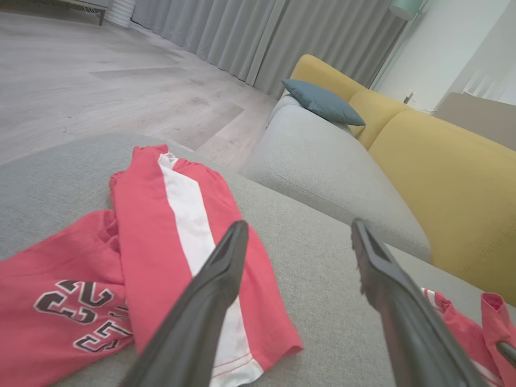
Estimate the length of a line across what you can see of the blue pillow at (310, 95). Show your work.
Actual size ≈ 65.1 cm
Endpoints: (282, 80), (364, 125)
Size in the image = √((364 - 282)² + (125 - 80)²) = 94 px
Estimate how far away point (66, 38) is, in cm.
159.6
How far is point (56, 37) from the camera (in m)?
1.52
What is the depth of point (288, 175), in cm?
64.2
